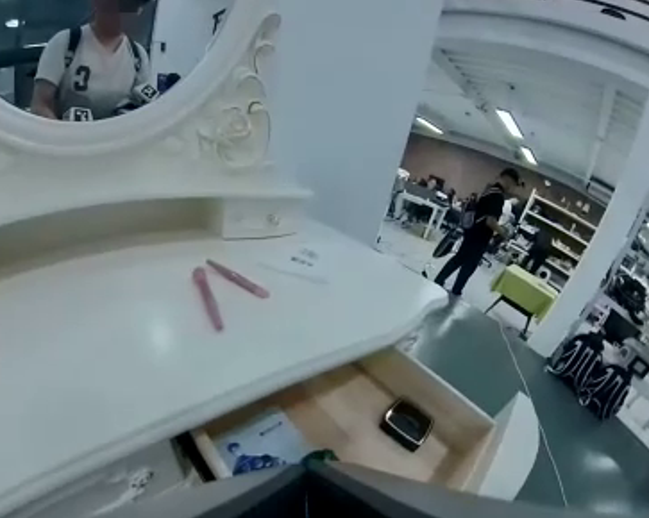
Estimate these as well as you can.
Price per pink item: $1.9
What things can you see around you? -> Dressing table, mirror, two pink stick-like items, drawer, dark rounded object, packet, people, shelves, green-covered table, ceiling lights.
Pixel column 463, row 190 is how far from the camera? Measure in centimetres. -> 520.4cm
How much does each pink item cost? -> $1.9 each
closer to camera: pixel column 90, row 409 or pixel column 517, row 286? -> pixel column 90, row 409
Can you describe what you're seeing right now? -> I see a white dressing table with a mirror and an open drawer, with a person standing in a large workspace in the background.
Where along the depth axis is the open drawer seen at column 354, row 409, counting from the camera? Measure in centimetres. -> 35.4cm
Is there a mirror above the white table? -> Yes, a mirror in an ornate white frame stands above it.
